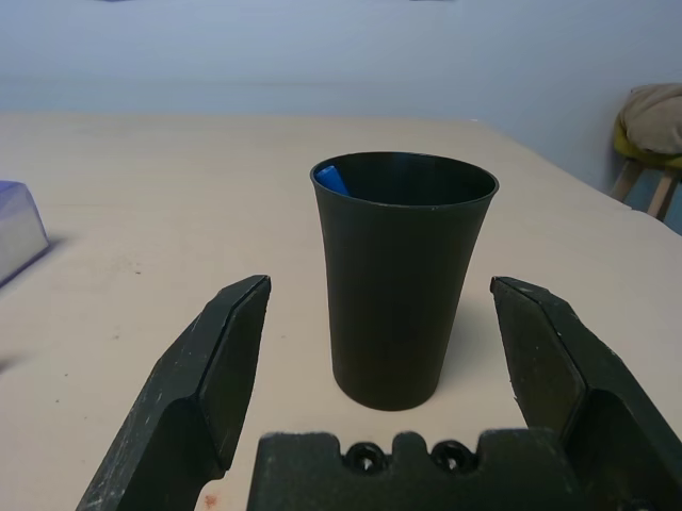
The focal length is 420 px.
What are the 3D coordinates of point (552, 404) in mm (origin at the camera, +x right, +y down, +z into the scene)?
(45, 31, 87)

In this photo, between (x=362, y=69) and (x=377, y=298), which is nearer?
(x=377, y=298)

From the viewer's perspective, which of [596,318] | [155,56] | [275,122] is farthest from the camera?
[155,56]

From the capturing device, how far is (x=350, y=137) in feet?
2.603

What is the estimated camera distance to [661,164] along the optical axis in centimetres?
117.7

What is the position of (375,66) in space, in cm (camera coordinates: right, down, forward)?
(11.0, -54.0, 120.2)

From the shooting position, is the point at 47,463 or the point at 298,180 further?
the point at 298,180

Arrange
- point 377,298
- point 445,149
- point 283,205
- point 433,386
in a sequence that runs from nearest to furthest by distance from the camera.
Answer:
point 377,298 → point 433,386 → point 283,205 → point 445,149

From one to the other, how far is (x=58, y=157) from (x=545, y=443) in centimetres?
75.8

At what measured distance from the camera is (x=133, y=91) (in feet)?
3.890

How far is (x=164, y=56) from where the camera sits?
44.77 inches

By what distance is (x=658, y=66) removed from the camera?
1.270 meters

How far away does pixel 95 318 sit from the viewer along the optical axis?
27.5 centimetres

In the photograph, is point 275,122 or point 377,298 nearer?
point 377,298

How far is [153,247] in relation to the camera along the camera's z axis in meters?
0.370

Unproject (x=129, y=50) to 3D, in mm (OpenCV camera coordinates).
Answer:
(-562, -551, 1121)

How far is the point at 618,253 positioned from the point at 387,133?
0.537 meters

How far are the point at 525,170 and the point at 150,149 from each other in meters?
0.592

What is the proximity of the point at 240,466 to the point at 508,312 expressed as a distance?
0.137 metres

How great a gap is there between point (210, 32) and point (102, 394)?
44.68 inches

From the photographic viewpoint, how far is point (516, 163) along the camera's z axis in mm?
650

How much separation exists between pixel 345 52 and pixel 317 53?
0.081 m

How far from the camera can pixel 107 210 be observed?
44.6 centimetres
